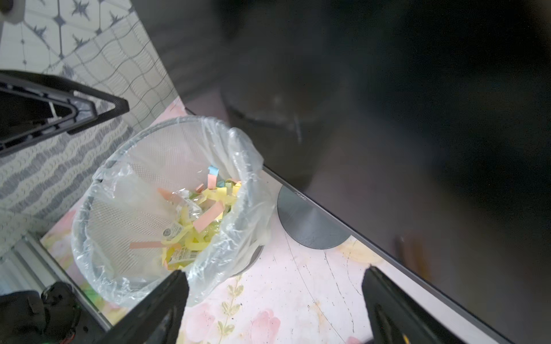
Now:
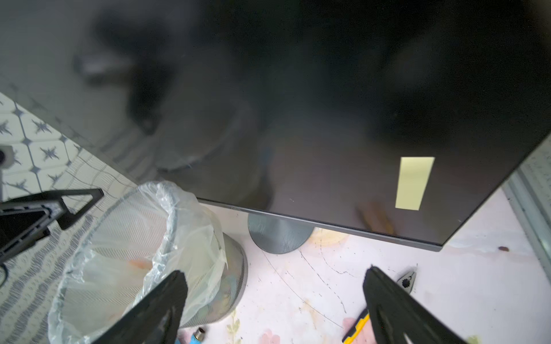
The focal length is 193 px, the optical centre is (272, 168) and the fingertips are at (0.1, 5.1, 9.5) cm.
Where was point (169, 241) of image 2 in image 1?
[244, 215]
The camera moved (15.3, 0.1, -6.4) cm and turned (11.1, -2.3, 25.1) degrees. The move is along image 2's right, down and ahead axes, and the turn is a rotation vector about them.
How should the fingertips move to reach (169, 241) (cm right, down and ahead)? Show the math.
Match in image 1: (244, 215)
Lens distortion: small
With the camera's turn undone = (244, 215) rotated by (-11.1, 2.3, -25.1) degrees = (282, 262)
Disparity in x = 282 - 169 = 113 px
Pixels from centre = 282 - 272 = 10 px
Depth = (focal length × move right - pixels from centre × move ahead) / disparity = (193 × 15.3 - 10 × (-6.4)) / 113 = (2952.9 - (-64)) / 113 = 3016.9 / 113 = 26.7 cm
Right of the camera ≈ -14.3 cm
Down from the camera ≈ 9.5 cm
Offset = (right, down, depth) - fingertips = (-14.3, 9.5, 26.7) - (0.1, 5.1, 9.5) = (-14.4, 4.4, 17.2) cm
If I closed now, would that point be between the fingertips? no
